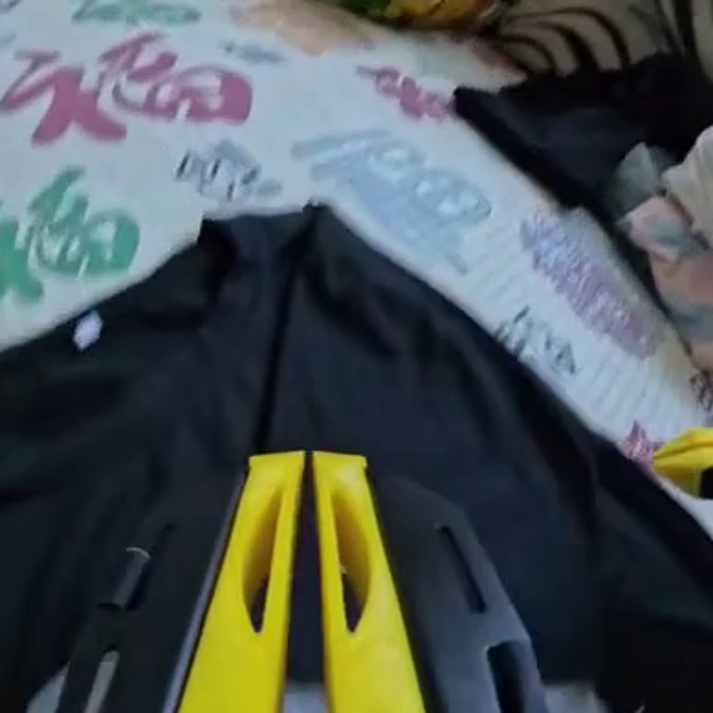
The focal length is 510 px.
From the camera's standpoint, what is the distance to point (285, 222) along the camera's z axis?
0.998 feet

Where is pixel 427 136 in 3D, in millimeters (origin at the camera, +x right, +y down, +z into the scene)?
(70, -211, 476)

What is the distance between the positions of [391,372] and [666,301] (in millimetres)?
344

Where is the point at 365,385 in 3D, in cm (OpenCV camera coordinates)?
(0.5, 1.5, 26.4)

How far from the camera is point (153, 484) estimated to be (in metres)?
0.20

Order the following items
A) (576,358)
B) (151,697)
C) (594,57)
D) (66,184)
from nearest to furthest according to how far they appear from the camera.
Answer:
(151,697)
(66,184)
(576,358)
(594,57)

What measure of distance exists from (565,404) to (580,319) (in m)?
0.12

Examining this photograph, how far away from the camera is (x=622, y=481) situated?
0.29m

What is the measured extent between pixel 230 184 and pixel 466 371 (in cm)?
19.4

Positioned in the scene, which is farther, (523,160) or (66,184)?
(523,160)

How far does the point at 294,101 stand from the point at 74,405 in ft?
1.13

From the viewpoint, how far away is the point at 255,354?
0.25 metres

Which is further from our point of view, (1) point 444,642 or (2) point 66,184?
(2) point 66,184

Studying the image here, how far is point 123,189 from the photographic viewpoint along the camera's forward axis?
298 millimetres

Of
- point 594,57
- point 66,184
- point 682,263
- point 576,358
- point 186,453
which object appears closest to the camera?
point 186,453

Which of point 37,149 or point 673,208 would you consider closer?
point 37,149

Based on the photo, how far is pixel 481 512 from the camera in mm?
245

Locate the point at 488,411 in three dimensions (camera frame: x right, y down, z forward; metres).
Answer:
(0.074, 0.029, 0.283)

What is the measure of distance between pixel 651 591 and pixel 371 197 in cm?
32.5

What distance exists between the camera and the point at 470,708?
0.06 metres

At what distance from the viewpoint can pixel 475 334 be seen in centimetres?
31.2

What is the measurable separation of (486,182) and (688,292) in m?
0.22

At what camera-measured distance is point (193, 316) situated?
0.25 m
